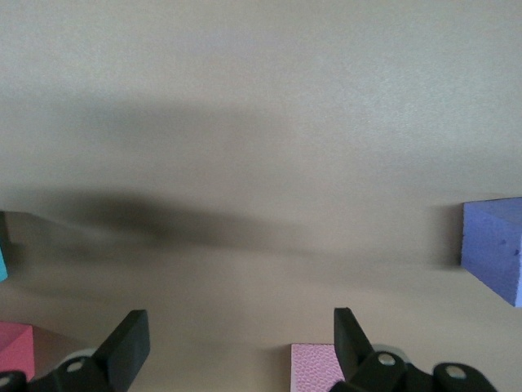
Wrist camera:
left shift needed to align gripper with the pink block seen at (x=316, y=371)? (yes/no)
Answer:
no
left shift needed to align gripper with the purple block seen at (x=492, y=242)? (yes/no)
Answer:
no
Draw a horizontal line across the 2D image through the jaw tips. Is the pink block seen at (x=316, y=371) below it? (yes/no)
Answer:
yes
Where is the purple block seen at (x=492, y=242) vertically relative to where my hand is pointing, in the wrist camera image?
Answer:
18 millimetres up
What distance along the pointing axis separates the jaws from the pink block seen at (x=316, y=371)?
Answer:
93 millimetres
